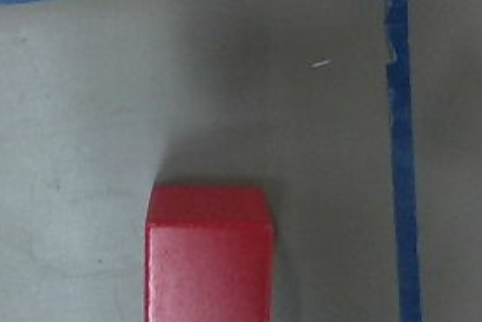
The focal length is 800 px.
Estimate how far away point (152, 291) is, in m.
0.31
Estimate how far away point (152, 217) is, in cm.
31.4
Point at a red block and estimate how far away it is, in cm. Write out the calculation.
Pixel: (208, 232)
Opposite edges: (145, 262), (272, 262)
Span in pixels = 272 − 145 = 127 px
True span ≈ 4.8 cm
Depth = focal length × true span ÷ span in pixels = 800 × 4.8 ÷ 127 = 30.2 cm
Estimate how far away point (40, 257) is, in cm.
36.1
